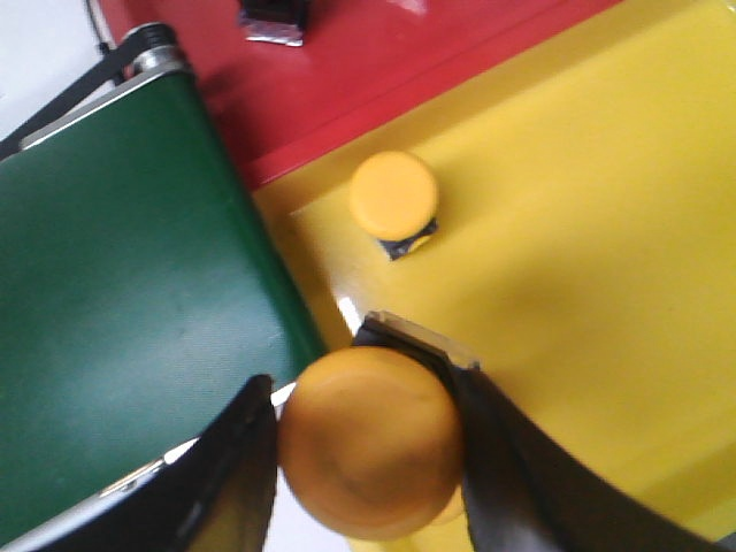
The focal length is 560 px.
Quick one: depth of the point at column 483, row 297, in cm? Answer in JSON.
Answer: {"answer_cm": 30.5}
Need depth of the point at column 657, row 358 from the camera. (Unit: cm) Answer in JSON.
Answer: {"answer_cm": 29.6}
Can you tell how far the point at column 549, row 120 is from the camera, in cm? Answer in JSON.
Answer: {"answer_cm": 31.3}
Note to self: check how much farther the point at column 38, row 260 is from the camera than the point at column 268, row 412. (Unit: cm) Answer in JSON.
Answer: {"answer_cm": 15.3}
Does the point at column 641, row 191 or the point at column 602, row 488 sit farther from the camera? Answer in JSON.
Answer: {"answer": "point at column 641, row 191"}
